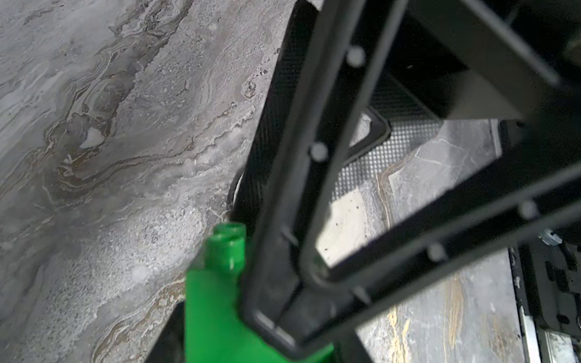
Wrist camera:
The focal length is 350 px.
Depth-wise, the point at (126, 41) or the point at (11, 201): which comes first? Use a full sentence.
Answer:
In this photo, of the point at (126, 41) and the point at (11, 201), the one closer to the camera is the point at (11, 201).
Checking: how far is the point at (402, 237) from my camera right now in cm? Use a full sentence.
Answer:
Relative to the camera, the point at (402, 237) sits at a depth of 6.4 cm.
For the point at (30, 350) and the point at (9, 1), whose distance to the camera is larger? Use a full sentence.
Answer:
Depth comparison of the point at (30, 350) and the point at (9, 1): the farther is the point at (9, 1).
